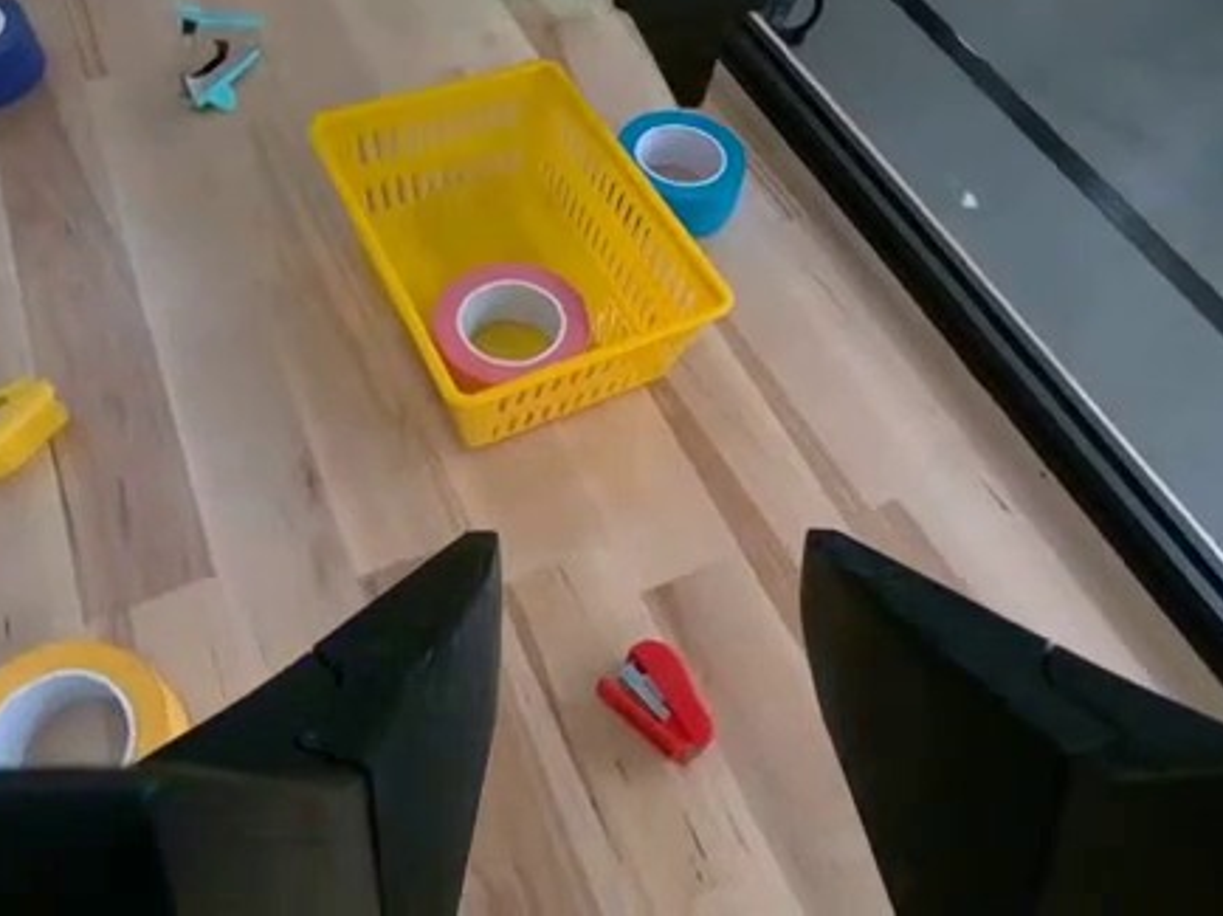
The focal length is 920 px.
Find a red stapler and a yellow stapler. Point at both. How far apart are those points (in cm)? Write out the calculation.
Red stapler: at (652, 694), depth ~ 29.7 cm
Yellow stapler: at (1, 426), depth ~ 31.8 cm
Gap in the image plane ~ 24.2 cm
Depth gap = 31.8 - 29.7 = 2.1 cm
Distance = sqrt(gap in the image plane**2 + depth gap**2) = sqrt(24.2**2 + 2.1**2) = 24.3 cm
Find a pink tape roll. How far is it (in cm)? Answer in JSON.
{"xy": [508, 294], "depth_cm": 37.2}
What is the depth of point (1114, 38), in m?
2.155
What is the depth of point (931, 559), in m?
0.348
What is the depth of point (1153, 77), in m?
2.082
